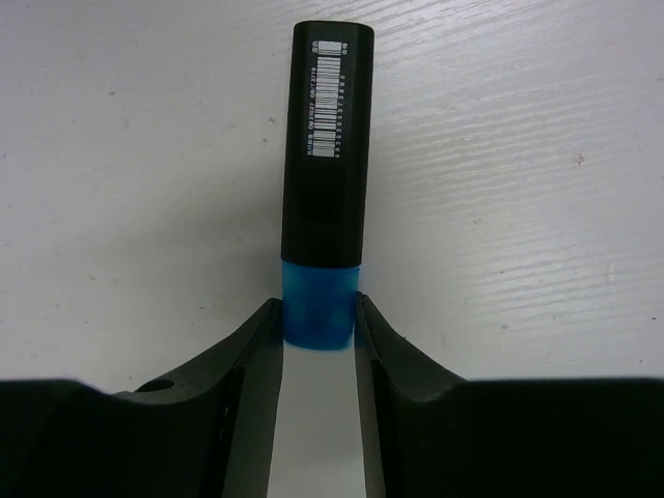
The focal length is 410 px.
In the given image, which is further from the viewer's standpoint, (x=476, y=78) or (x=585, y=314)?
(x=585, y=314)

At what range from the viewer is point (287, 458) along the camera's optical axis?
0.608ft

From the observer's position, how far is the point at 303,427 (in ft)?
0.586

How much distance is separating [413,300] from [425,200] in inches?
1.51

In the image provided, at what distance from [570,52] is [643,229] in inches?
2.61

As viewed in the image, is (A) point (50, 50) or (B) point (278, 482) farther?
(B) point (278, 482)

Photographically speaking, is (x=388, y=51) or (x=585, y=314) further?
(x=585, y=314)

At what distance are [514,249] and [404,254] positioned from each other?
0.039 m

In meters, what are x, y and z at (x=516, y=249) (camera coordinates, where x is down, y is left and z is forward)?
(-0.001, -0.065, 0.146)

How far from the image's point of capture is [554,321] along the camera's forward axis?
15.5 cm

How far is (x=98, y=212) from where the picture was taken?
15.2 centimetres

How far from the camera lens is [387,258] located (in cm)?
15.1

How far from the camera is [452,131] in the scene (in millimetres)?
135

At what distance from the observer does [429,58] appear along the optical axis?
5.04 inches

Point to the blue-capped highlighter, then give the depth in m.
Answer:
(324, 156), 0.127 m

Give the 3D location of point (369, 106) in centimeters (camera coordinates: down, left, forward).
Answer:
(-4.5, -1.1, 12.7)

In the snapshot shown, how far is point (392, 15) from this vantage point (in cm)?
12.5

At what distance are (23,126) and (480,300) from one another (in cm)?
17.7
